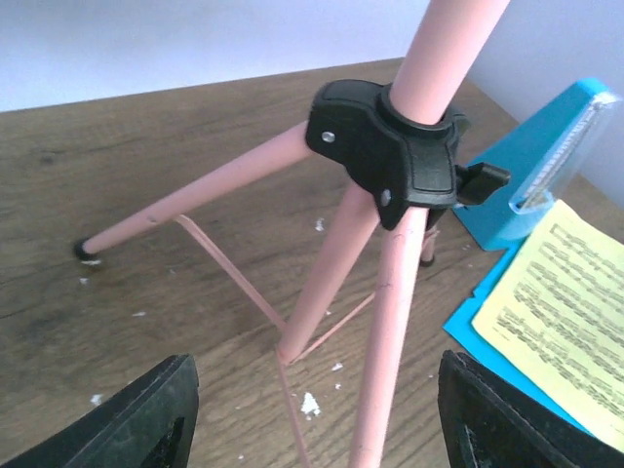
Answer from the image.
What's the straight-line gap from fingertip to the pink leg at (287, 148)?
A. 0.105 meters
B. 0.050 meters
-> A
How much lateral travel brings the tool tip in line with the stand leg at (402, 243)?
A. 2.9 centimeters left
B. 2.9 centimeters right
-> B
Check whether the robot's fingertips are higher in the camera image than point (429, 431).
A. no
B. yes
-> B
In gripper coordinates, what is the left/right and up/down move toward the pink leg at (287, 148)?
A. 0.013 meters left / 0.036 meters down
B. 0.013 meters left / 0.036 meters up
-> B
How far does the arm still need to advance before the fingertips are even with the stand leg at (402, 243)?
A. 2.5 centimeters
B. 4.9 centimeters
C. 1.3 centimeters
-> B
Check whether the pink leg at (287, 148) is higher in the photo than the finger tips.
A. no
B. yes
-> B
